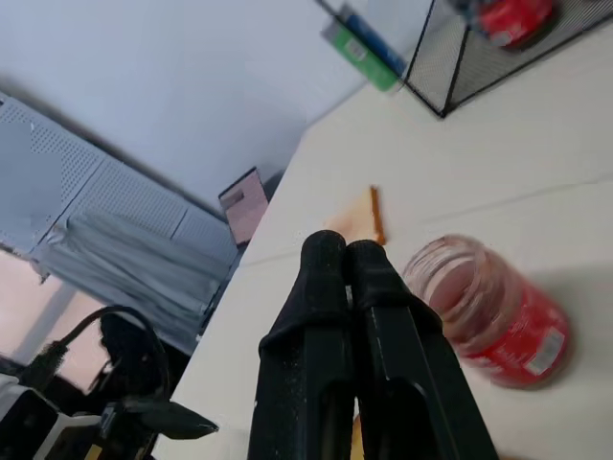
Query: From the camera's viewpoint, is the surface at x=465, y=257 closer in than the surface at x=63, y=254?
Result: Yes
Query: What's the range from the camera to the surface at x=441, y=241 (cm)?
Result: 20.5 cm
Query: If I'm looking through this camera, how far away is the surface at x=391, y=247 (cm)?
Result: 37.8 cm
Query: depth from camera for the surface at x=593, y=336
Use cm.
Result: 19.3 cm
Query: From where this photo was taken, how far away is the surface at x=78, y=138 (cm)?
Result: 138.3 cm
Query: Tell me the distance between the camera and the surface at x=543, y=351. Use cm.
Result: 18.5 cm
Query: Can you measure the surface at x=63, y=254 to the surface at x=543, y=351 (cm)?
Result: 141.0 cm
